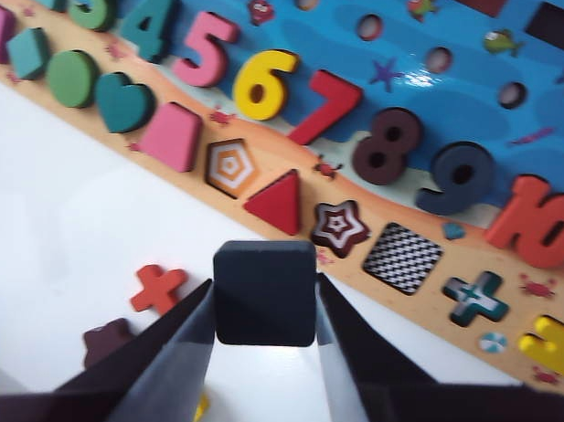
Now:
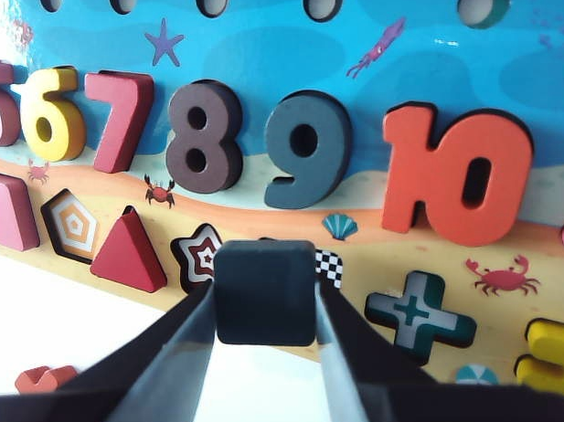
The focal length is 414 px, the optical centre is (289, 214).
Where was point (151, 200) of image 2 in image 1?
[316, 171]
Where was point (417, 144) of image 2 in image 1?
[531, 201]
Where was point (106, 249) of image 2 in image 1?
[265, 194]
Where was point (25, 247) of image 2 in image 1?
[183, 170]
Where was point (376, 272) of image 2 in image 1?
[464, 265]
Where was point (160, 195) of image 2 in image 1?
[325, 170]
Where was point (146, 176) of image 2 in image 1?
[321, 154]
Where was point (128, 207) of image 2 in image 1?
[293, 170]
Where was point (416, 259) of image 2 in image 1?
[492, 264]
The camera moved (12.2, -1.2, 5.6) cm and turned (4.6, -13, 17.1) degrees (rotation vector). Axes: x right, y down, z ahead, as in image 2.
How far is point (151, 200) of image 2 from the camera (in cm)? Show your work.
Match in image 1: (316, 171)
Lens distortion: small
Corrected for the turn = (316, 171) rotated by (-4.6, 13, -17.1) degrees = (402, 183)
Parallax in x = 402 − 151 = 251 px
Pixels from centre = 402 − 289 = 113 px
Depth = (focal length × move right − pixels from centre × move ahead) ÷ parallax = (414 × 12.2 − 113 × 5.6) ÷ 251 = (5050.8 − 632.8) ÷ 251 = 4418 ÷ 251 = 17.6 cm
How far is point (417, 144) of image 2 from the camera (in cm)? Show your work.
Match in image 1: (531, 201)
Lens distortion: small
Corrected for the turn = (531, 201) rotated by (-4.6, 13, -17.1) degrees = (662, 136)
Parallax in x = 662 − 417 = 245 px
Pixels from centre = 662 − 289 = 373 px
Depth = (focal length × move right − pixels from centre × move ahead) ÷ parallax = (414 × 12.2 − 373 × 5.6) ÷ 245 = (5050.8 − 2088.8) ÷ 245 = 2962 ÷ 245 = 12.1 cm
